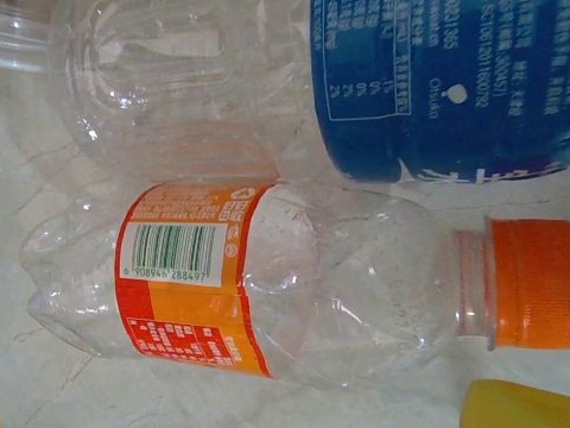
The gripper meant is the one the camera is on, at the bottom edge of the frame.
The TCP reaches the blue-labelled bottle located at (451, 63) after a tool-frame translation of 37 millimetres to the right, 63 millimetres up and 14 millimetres forward.
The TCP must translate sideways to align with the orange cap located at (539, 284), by 65 millimetres to the right.
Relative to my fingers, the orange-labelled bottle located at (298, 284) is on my right.
